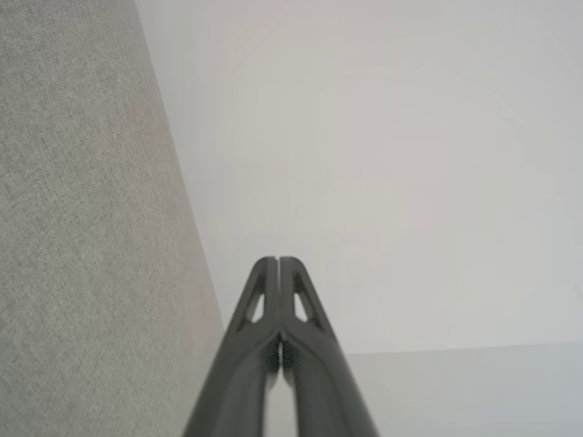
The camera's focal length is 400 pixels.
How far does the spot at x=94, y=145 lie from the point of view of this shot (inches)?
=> 9.2 in
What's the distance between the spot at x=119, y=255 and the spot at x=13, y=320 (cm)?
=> 8.2 cm
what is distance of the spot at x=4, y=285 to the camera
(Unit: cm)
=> 16.9 cm
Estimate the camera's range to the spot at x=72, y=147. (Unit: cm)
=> 21.5 cm
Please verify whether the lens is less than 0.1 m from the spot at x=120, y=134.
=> no
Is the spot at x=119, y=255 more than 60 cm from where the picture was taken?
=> no
